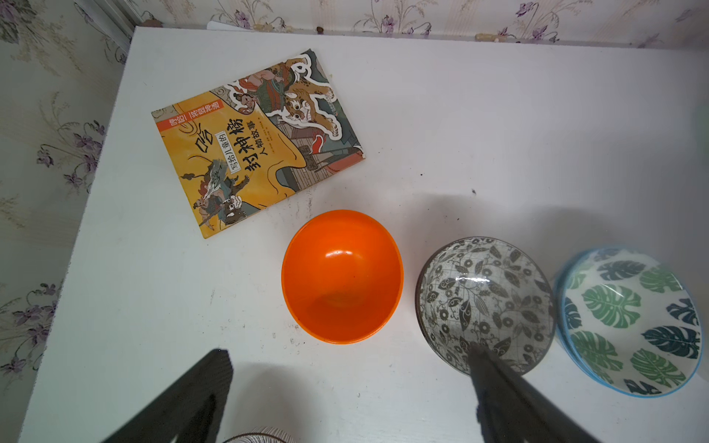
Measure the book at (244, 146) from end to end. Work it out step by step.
Physical span: about 22.9 cm
Opposite edges: (178, 175), (341, 106)
Span in pixels = sqrt((341 - 178)^2 + (175 - 106)^2) = 177 px
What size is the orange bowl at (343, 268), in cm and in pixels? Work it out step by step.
Physical span: about 11.2 cm
Opposite edges: (281, 277), (403, 277)
Span in pixels = 403 - 281 = 122 px
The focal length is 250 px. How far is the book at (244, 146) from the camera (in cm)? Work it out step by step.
Depth = focal length * physical span / span in pixels = 250 * 22.9 / 177 = 32.3 cm
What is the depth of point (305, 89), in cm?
34.7
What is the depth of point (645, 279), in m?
0.248
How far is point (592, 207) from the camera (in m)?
0.318
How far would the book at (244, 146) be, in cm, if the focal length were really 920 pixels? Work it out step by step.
Depth = focal length * physical span / span in pixels = 920 * 22.9 / 177 = 119.0 cm
